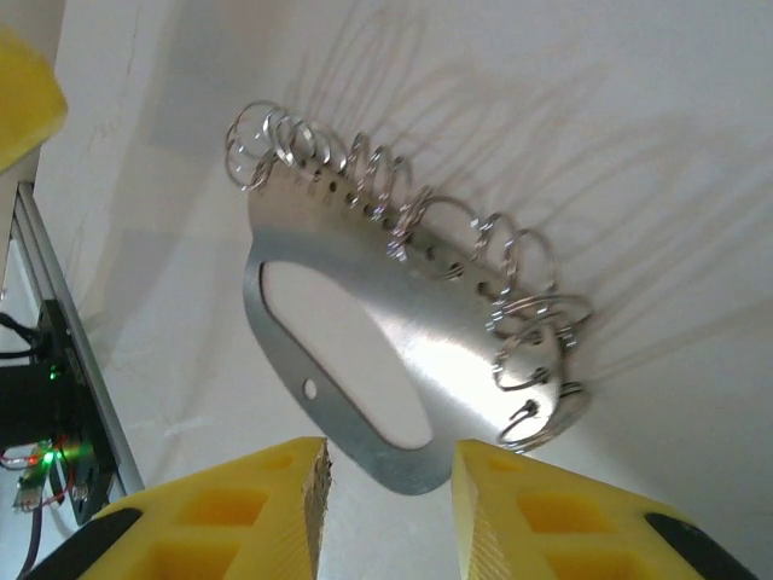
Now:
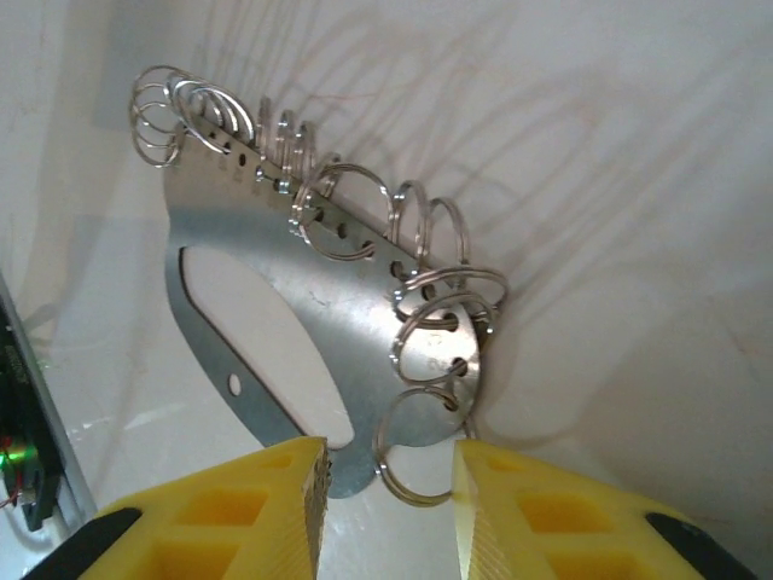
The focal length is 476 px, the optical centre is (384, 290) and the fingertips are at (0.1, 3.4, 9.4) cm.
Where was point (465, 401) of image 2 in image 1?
[546, 406]
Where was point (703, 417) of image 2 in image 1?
out of view
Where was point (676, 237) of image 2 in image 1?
[749, 274]
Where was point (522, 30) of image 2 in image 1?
[610, 89]
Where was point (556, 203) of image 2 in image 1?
[637, 237]
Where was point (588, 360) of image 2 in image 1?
[664, 373]
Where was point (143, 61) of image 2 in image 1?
[235, 94]
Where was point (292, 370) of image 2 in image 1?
[372, 377]
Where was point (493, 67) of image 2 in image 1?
[582, 119]
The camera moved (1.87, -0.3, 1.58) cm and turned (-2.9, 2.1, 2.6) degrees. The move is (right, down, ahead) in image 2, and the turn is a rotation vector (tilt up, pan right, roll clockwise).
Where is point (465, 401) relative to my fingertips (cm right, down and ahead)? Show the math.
Match in image 1: (546, 406)
Lens distortion: small
Corrected for the turn = (546, 406) rotated by (2.9, -2.1, -2.6) degrees = (530, 373)
Shift in x = 530 - 465 = 65 px
Pixels from centre = 530 - 384 = 146 px
Depth = (focal length × move right - pixels from centre × move ahead) / shift = (476 × 1.87 - 146 × 1.58) / 65 = (890.12 - 230.68) / 65 = 659.44 / 65 = 10.1 cm
Right of the camera = (x - centre x) × depth / focal length = (465 - 384) × 10.1 / 476 = 1.7 cm
Down from the camera = (y - centre y) × depth / focal length = (401 - 290) × 10.1 / 476 = 2.4 cm
From the fingertips = (right, down, depth) - fingertips = (1.7, 2.4, 10.1) - (0.1, 3.4, 9.4) = (1.6, -1.0, 0.7) cm
Between the fingers? maybe
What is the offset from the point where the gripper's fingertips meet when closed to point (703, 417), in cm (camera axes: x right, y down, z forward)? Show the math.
Match in image 1: out of view, so can't triangulate
Depth by eye ≈ 7.5 cm
Right of the camera = (x - centre x) × depth / focal length = (703 - 384) × 7.5 / 476 = 5.0 cm
Down from the camera = (y - centre y) × depth / focal length = (417 - 290) × 7.5 / 476 = 2.0 cm
From the fingertips = (right, down, depth) - fingertips = (5.0, 2.0, 7.5) - (0.1, 3.4, 9.4) = (4.9, -1.4, -1.9) cm
Between the fingers? no
